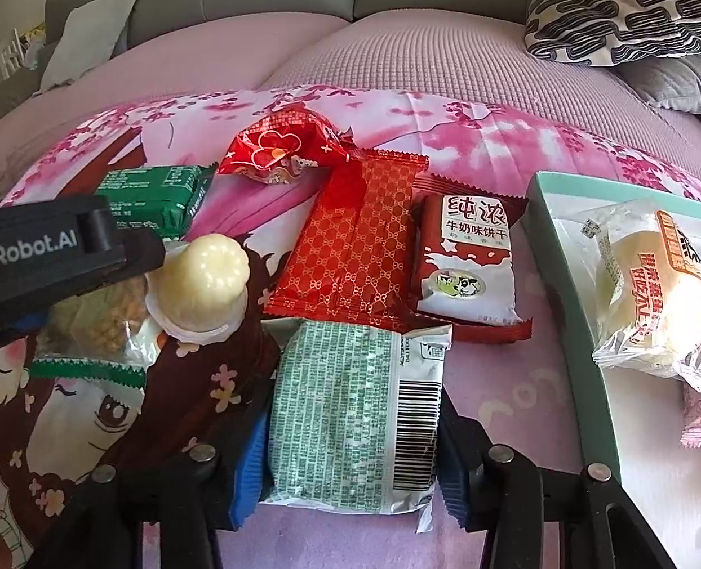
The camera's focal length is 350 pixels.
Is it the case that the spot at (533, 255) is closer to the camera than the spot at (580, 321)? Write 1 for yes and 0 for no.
0

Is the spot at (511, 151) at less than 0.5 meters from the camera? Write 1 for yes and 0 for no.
1

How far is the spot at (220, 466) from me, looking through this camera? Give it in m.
0.070

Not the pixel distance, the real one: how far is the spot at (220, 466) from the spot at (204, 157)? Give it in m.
0.203

